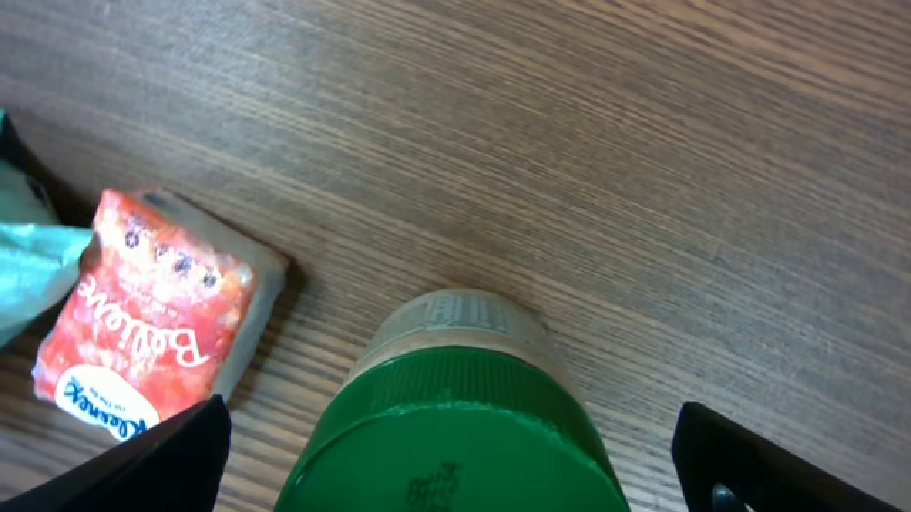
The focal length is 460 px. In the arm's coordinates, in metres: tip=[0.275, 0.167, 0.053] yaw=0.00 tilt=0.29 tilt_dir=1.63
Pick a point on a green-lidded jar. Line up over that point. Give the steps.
Green-lidded jar: pixel (457, 433)
Spot straight below the gripper: (450, 424)
Offset right in the picture ≈ 0.001 m
Offset up in the picture ≈ 0.010 m
Picture right, in the arm's axes = (cos(yaw), sin(yaw)) = (cos(0.00), sin(0.00)) = (1.000, 0.000)
Picture up, in the arm's axes = (-sin(yaw), cos(yaw)) = (0.000, 1.000)
Move = offset right × picture right + offset up × picture up = 0.001 × (1.000, 0.000) + 0.010 × (0.000, 1.000) = (0.001, 0.010) m
New position = tip + move = (0.275, 0.167) + (0.001, 0.010) = (0.276, 0.177) m
Length of the move = √(0.001² + 0.010²) = 0.010 m
Lined up already (within 0.02 m)? 0.010 < 0.02, so yes
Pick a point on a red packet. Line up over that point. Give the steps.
Red packet: pixel (150, 343)
Spot straight below the gripper: (450, 424)
Offset right in the picture ≈ -0.089 m
Offset up in the picture ≈ 0.003 m
Picture right, in the arm's axes = (cos(yaw), sin(yaw)) = (cos(0.00), sin(0.00)) = (1.000, 0.000)
Picture up, in the arm's axes = (-sin(yaw), cos(yaw)) = (0.000, 1.000)
Move = offset right × picture right + offset up × picture up = -0.089 × (1.000, 0.000) + 0.003 × (0.000, 1.000) = (-0.089, 0.003) m
New position = tip + move = (0.275, 0.167) + (-0.089, 0.003) = (0.186, 0.170) m
Length of the move = √((-0.089)² + 0.003²) = 0.089 m
Lined up already (within 0.02 m)? 0.089 ≥ 0.02, so no
